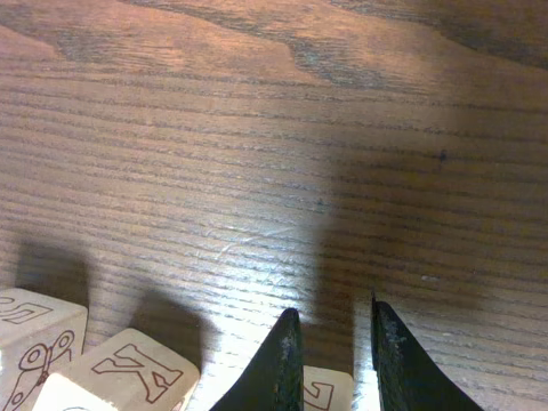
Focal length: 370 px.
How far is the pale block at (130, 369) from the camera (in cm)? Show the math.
Real size ≈ 3.7 cm
Endpoints: (61, 369), (198, 369)
Apparent size = 198 − 61 = 137 px
Distance = focal length × real size / apparent size = 370 × 3.7 / 137 = 10.0 cm
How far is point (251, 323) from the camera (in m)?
0.117
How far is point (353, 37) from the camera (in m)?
0.108
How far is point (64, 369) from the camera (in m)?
0.095
